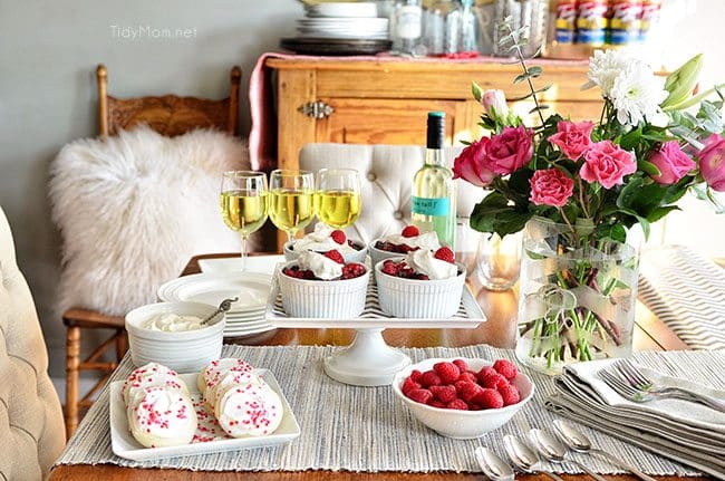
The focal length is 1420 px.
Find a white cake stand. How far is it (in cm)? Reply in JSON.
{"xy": [371, 340], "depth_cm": 168.2}
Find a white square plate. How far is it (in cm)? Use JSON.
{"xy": [200, 448], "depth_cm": 143.0}
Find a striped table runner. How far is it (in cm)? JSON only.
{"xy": [374, 421], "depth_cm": 153.1}
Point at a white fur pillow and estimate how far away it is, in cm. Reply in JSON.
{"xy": [137, 213], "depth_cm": 291.2}
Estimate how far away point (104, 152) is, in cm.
305.9
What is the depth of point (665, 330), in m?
1.872
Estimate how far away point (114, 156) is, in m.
3.047
